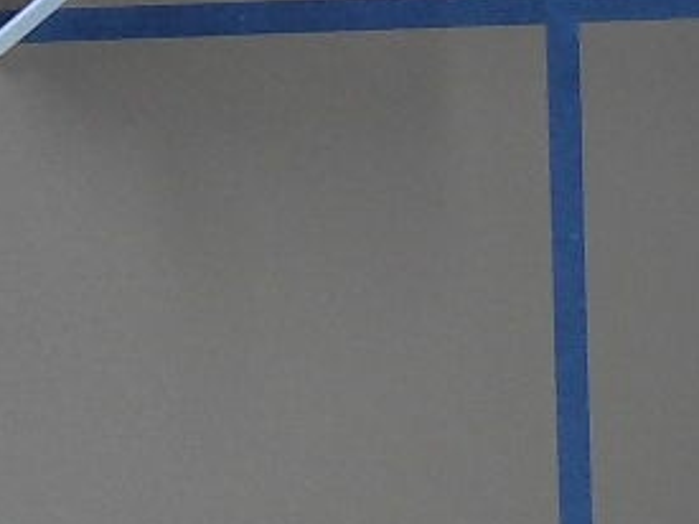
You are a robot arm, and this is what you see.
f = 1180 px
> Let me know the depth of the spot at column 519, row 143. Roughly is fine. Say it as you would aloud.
thirty-five centimetres
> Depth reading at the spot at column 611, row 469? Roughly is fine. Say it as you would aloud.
thirty-five centimetres
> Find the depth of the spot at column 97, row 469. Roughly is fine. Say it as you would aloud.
thirty-six centimetres
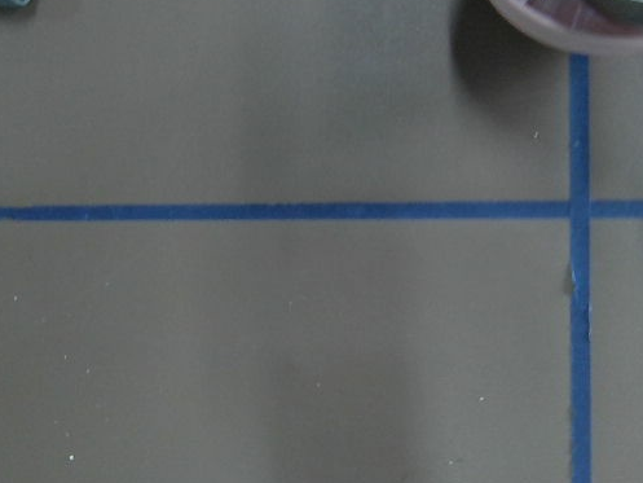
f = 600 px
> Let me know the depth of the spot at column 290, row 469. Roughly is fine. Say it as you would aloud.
thirty-three centimetres
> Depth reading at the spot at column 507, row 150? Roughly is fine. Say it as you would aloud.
thirty-two centimetres
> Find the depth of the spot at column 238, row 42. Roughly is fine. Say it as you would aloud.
thirty-five centimetres
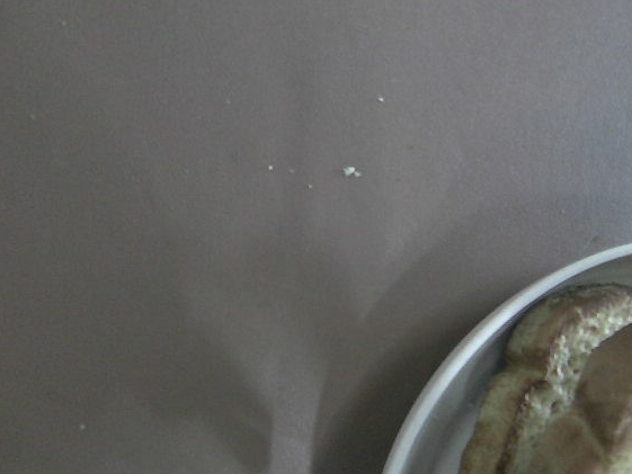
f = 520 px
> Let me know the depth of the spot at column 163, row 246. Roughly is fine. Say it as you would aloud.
fifteen centimetres
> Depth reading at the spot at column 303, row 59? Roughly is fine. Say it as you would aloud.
sixteen centimetres
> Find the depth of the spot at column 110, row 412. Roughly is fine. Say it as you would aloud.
fifteen centimetres
